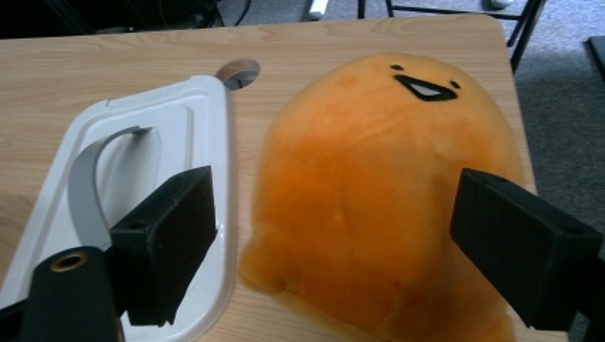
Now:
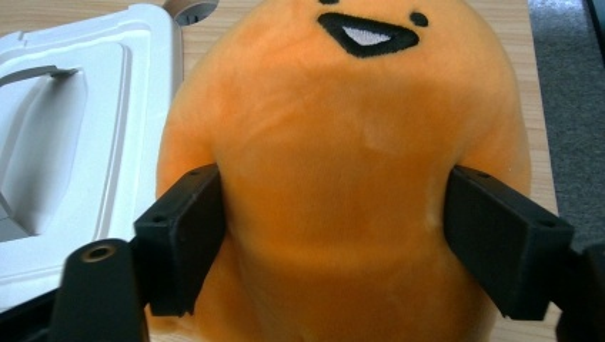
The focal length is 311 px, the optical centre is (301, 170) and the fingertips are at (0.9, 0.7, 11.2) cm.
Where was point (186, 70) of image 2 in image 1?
[236, 125]
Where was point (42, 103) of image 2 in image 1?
[125, 154]
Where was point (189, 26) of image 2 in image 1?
[237, 90]
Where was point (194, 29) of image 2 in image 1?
[242, 93]
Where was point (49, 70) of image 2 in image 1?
[133, 129]
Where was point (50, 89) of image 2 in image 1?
[131, 143]
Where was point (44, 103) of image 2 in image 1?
[128, 154]
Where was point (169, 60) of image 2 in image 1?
[224, 118]
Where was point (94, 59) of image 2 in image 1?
[165, 119]
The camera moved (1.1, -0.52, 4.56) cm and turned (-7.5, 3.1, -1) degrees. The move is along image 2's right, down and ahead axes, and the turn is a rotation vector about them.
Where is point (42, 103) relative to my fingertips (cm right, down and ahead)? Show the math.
Match in image 1: (125, 154)
Lens distortion: small
Corrected for the turn = (125, 154) rotated by (7.5, -3.1, 1) degrees = (100, 108)
Disparity in x = 100 - 42 = 58 px
Pixels from centre = 100 - 301 = -201 px
Depth = (focal length * move right - pixels from centre * move ahead) / disparity = (311 * 1.1 - (-201) * 4.56) / 58 = (342.1 - (-916.56)) / 58 = 1258.66 / 58 = 21.7 cm
Right of the camera: about -18.3 cm
Down from the camera: about -4.7 cm
From the fingertips = (right, down, depth) - fingertips = (-18.3, -4.7, 21.7) - (0.9, 0.7, 11.2) = (-19.2, -5.4, 10.5) cm
Between the fingers? no
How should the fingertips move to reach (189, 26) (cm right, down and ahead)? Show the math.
Match in image 1: (237, 90)
Lens distortion: small
Corrected for the turn = (237, 90) rotated by (7.5, -3.1, 1) degrees = (218, 42)
Disparity in x = 218 - 189 = 29 px
Pixels from centre = 218 - 301 = -83 px
Depth = (focal length * move right - pixels from centre * move ahead) / disparity = (311 * 1.1 - (-83) * 4.56) / 29 = (342.1 - (-378.48)) / 29 = 720.58 / 29 = 24.8 cm
Right of the camera: about -9.1 cm
Down from the camera: about -11.6 cm
From the fingertips = (right, down, depth) - fingertips = (-9.1, -11.6, 24.8) - (0.9, 0.7, 11.2) = (-10.0, -12.3, 13.6) cm
Between the fingers? no
